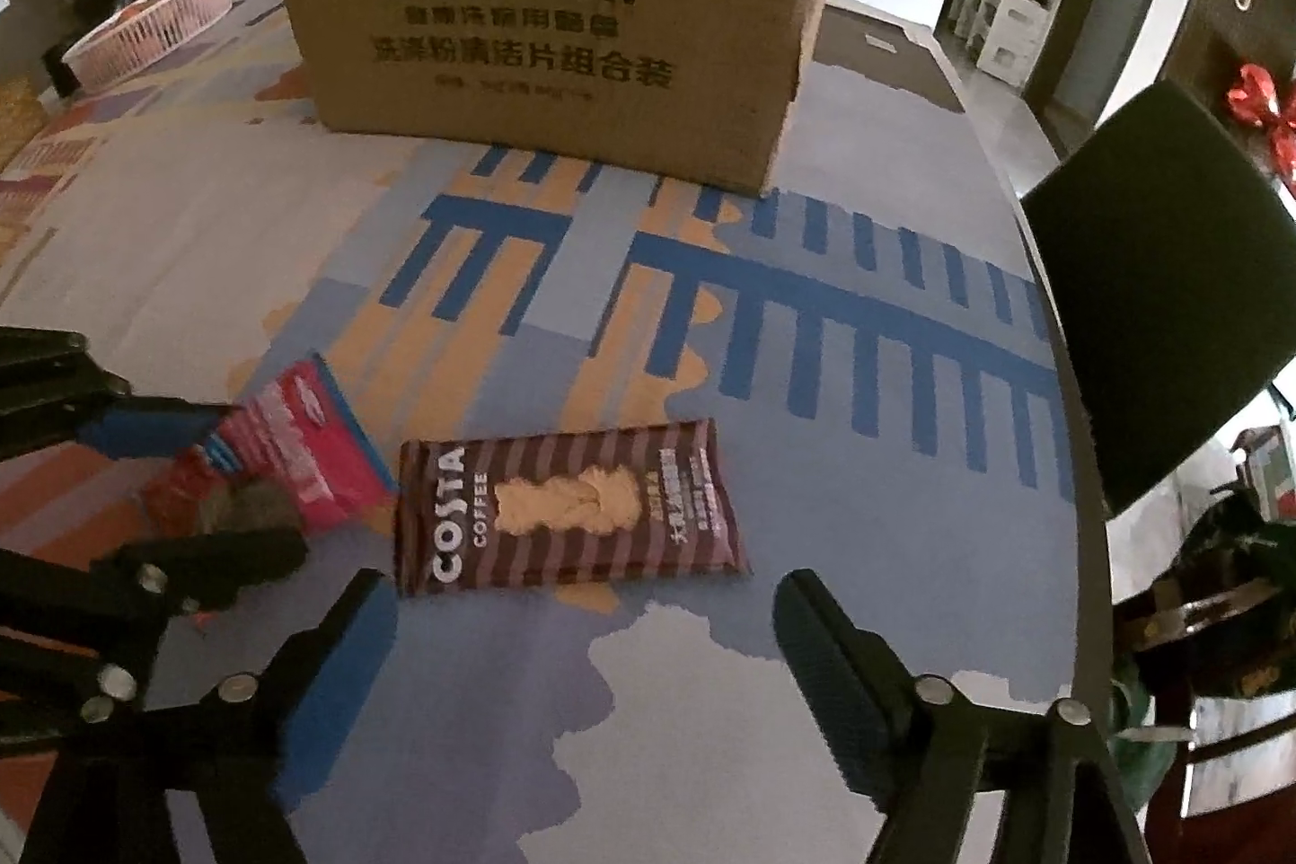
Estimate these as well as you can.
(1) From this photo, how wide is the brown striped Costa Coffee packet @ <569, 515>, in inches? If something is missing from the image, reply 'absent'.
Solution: 1.6 inches
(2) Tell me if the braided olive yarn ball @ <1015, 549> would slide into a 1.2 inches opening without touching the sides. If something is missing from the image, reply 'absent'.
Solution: absent
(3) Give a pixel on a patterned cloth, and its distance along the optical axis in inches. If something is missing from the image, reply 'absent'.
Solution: <668, 700>, 5.0 inches
